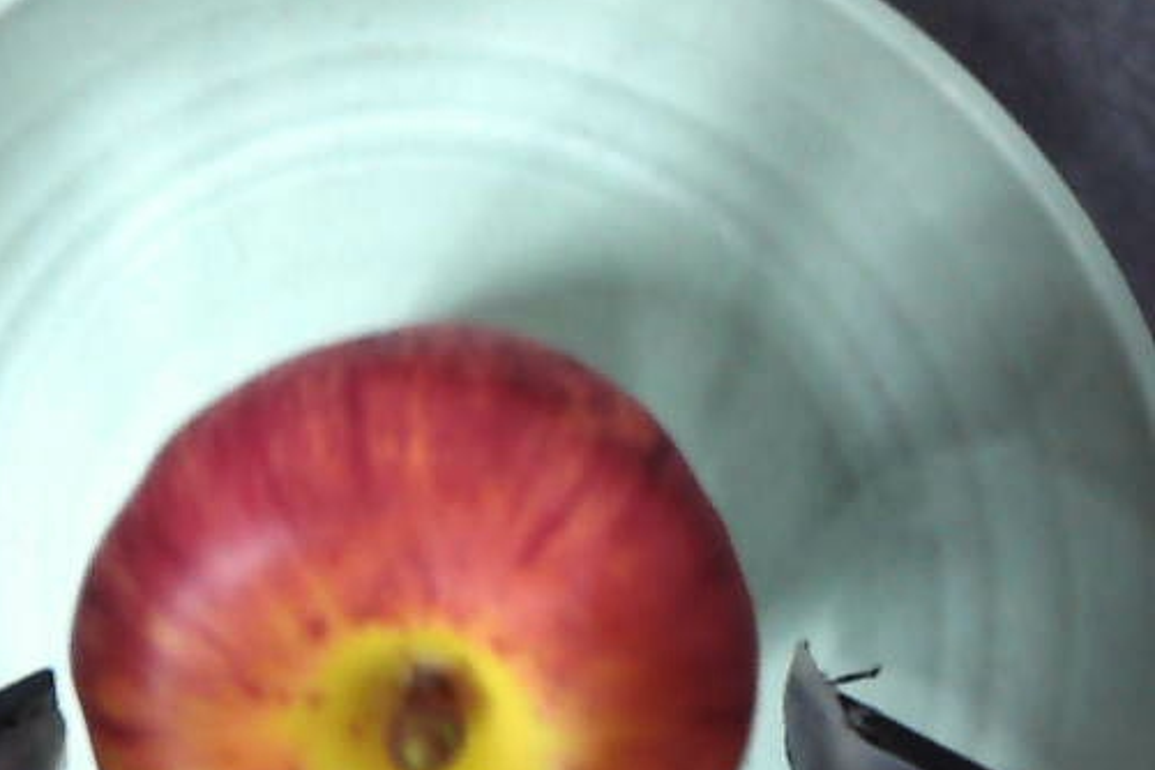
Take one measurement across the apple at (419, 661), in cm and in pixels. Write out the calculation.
True span ≈ 6.3 cm
Edge pixels: (92, 749), (740, 576)
Apparent span = sqrt((740 - 92)^2 + (749 - 576)^2) = 671 px
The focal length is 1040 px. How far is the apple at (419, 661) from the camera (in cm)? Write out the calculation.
Depth = focal length * true span / apparent span = 1040 * 6.3 / 671 = 9.8 cm
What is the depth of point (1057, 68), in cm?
13.4
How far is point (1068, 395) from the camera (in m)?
0.124
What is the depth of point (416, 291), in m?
0.152
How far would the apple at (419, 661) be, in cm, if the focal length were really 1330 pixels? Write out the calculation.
Depth = focal length * true span / apparent span = 1330 * 6.3 / 671 = 12.5 cm
